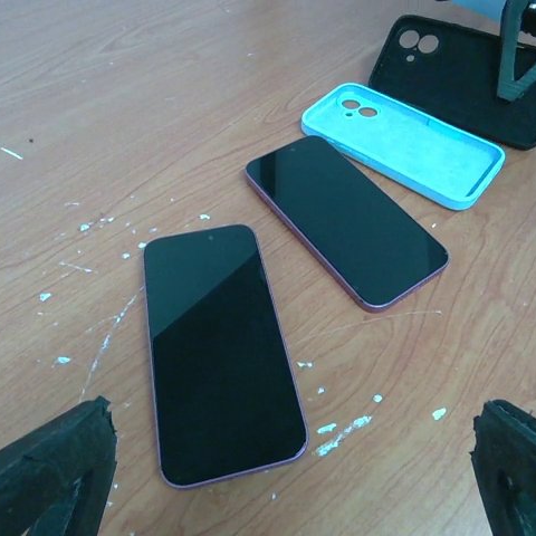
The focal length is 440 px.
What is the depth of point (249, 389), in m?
0.22
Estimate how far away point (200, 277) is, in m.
0.26
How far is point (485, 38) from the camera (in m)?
0.36
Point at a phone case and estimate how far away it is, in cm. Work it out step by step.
Position in the image: (439, 161)
Edge pixels: (312, 105), (489, 184)
Size in the image = √((489 − 312)² + (184 − 105)²) = 194 px
Actual size ≈ 15.5 cm
Distance from the camera = focal length × actual size / size in the image = 440 × 15.5 / 194 = 35.2 cm
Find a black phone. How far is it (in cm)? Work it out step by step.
Position in the image: (228, 407)
Edge pixels: (152, 368), (282, 336)
Size in the image = √((282 − 152)² + (368 − 336)²) = 134 px
Actual size ≈ 7.0 cm
Distance from the camera = focal length × actual size / size in the image = 440 × 7.0 / 134 = 23.0 cm
